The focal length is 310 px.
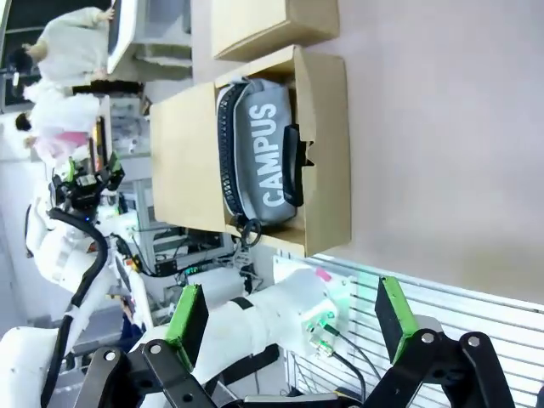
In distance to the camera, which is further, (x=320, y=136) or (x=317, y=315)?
(x=317, y=315)

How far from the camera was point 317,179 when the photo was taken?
0.357 m

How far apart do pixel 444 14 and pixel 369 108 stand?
0.487 ft

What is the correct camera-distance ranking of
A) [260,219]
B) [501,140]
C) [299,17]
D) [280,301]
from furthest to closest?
[280,301] > [260,219] > [299,17] > [501,140]

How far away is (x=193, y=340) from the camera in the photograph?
4.66 inches

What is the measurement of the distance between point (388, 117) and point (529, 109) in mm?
163

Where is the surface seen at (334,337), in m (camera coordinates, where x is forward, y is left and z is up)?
(0.588, -0.127, -0.260)

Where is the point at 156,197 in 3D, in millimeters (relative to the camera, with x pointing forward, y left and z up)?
(544, 212, 22)

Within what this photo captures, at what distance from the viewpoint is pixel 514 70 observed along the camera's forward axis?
21.2 centimetres

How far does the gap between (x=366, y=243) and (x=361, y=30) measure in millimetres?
272

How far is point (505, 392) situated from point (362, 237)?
32.5 centimetres

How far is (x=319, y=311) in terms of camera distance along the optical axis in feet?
1.888

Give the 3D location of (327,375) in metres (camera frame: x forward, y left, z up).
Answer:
(0.643, -0.129, -0.385)

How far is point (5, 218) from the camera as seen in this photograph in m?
3.290

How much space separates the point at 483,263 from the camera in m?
0.268

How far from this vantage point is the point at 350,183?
1.272 feet

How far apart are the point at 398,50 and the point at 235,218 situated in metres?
0.307

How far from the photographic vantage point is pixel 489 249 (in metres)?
0.262

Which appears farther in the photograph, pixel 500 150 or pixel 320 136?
pixel 320 136

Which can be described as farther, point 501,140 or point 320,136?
point 320,136

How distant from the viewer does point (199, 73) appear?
0.627m

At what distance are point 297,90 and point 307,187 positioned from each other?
11.3 cm

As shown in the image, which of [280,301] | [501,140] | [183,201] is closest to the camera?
[501,140]
